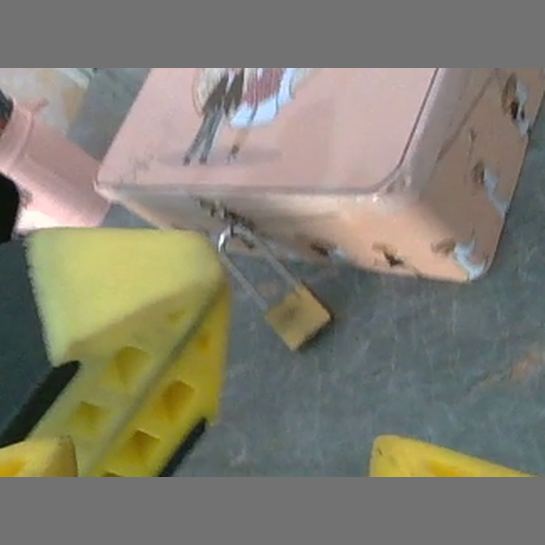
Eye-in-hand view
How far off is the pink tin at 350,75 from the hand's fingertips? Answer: 9.8 inches
